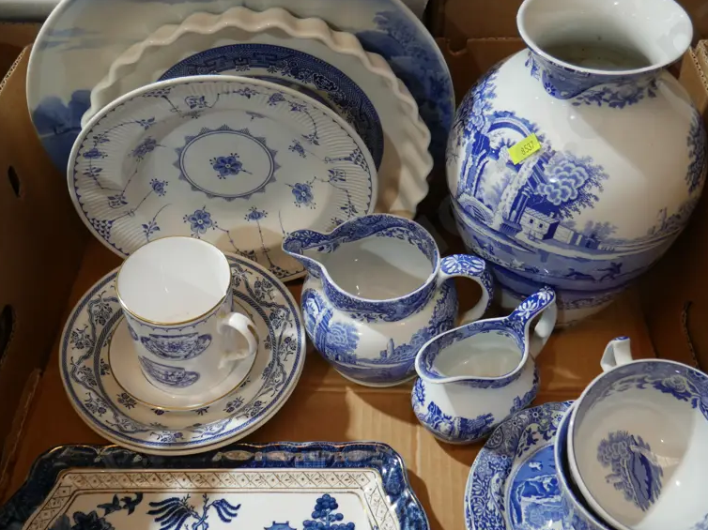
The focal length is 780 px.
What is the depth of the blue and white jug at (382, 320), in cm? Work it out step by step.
Opposite edges: (301, 297), (492, 297)
Real span ~ 14.5 cm
Span in the image = 492 - 301 = 191 px
Distance = focal length * real span / span in the image = 780 * 14.5 / 191 = 59.2 cm
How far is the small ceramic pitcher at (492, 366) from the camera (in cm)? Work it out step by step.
Opposite edges: (412, 390), (555, 325)
Real span ~ 11.7 cm
Span in the image = sqrt((555 - 412)**2 + (390 - 325)**2) = 157 px
Distance = focal length * real span / span in the image = 780 * 11.7 / 157 = 58.1 cm
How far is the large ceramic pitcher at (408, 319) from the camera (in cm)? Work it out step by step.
Opposite edges: (300, 294), (493, 294)
Real span ~ 14.6 cm
Span in the image = 493 - 300 = 193 px
Distance = focal length * real span / span in the image = 780 * 14.6 / 193 = 59.0 cm
